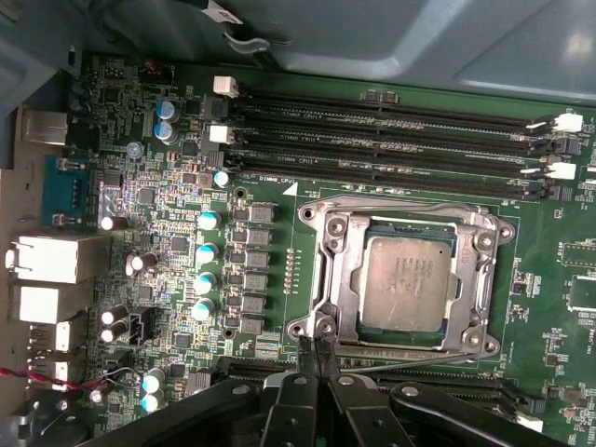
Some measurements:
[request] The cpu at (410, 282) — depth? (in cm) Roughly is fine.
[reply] 17
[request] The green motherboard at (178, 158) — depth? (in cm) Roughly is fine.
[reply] 17
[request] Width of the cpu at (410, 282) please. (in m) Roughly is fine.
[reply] 0.04
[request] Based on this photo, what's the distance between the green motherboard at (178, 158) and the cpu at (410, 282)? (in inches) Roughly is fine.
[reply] 5
